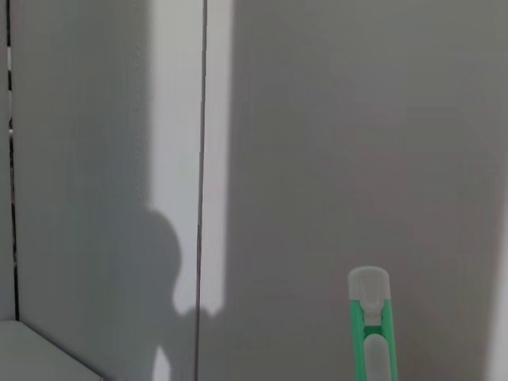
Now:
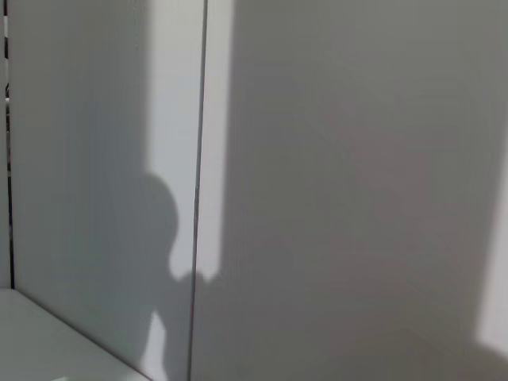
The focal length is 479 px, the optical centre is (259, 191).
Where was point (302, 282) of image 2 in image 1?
[305, 320]
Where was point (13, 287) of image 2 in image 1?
[17, 319]
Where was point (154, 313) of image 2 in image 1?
[159, 349]
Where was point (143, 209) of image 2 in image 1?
[146, 243]
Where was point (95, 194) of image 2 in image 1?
[98, 227]
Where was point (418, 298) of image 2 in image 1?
[422, 338]
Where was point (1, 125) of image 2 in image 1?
[4, 161]
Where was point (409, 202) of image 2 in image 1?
[409, 242]
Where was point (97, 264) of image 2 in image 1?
[101, 298]
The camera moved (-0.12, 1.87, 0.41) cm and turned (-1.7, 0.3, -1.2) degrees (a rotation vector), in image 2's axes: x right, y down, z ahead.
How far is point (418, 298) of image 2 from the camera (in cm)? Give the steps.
In image 1: (422, 338)
Lens distortion: small
With the camera's turn undone = (422, 338) rotated by (1.7, -0.3, 1.2) degrees = (415, 326)
Disparity in y = 326 - 298 = 28 px
Pixels from centre = 326 - 191 = 135 px
Depth = (focal length · move down - pixels from centre · move ahead) / disparity = (479 · 1.87 - 135 · 0.41) / 28 = (895.73 - 55.35) / 28 = 840.38 / 28 = 30.0 cm
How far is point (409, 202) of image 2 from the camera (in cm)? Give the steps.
In image 1: (409, 242)
Lens distortion: small
With the camera's turn undone = (409, 242) rotated by (1.7, -0.3, 1.2) degrees = (405, 231)
Disparity in y = 231 - 202 = 29 px
Pixels from centre = 231 - 191 = 40 px
Depth = (focal length · move down - pixels from centre · move ahead) / disparity = (479 · 1.87 - 40 · 0.41) / 29 = (895.73 - 16.4) / 29 = 879.33 / 29 = 30.3 cm
